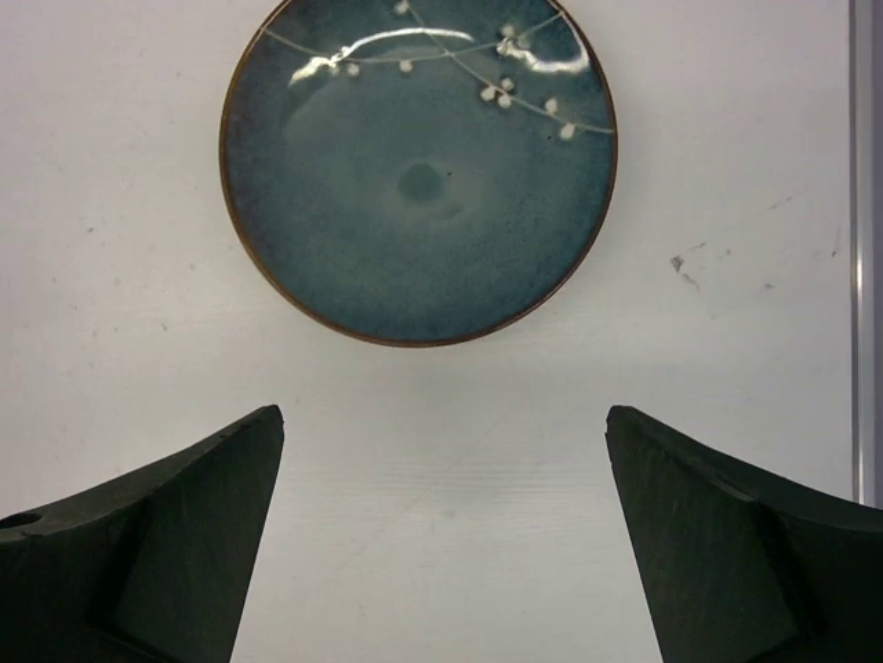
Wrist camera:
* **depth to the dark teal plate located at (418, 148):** 312 millimeters
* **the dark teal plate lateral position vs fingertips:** left by 13 millimeters
